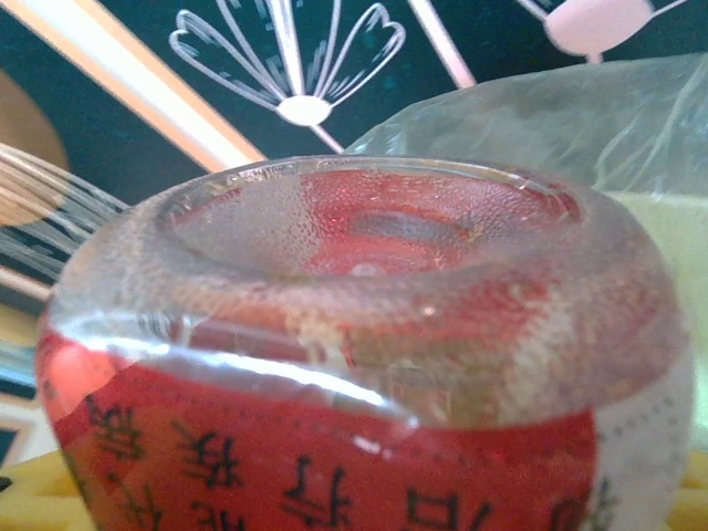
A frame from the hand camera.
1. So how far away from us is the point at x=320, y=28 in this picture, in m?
0.208 meters
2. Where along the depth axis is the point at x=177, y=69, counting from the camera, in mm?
233 millimeters
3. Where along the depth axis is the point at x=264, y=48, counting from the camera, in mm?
218 millimeters
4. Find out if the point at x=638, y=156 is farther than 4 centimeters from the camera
Yes
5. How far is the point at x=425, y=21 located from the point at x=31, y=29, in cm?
19.8 centimeters
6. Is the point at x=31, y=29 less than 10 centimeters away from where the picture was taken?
No
